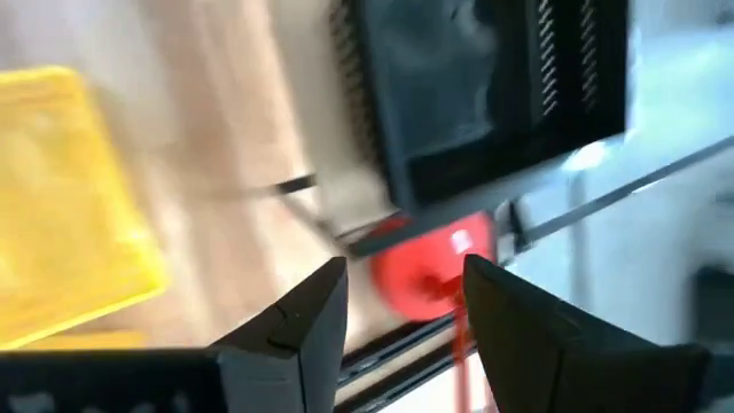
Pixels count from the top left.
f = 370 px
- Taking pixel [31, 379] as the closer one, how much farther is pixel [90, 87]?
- About 0.232 m.
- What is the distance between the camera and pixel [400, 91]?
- About 0.221 m.
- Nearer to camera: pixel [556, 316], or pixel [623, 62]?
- Pixel [556, 316].
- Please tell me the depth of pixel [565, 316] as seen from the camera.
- About 0.069 m.
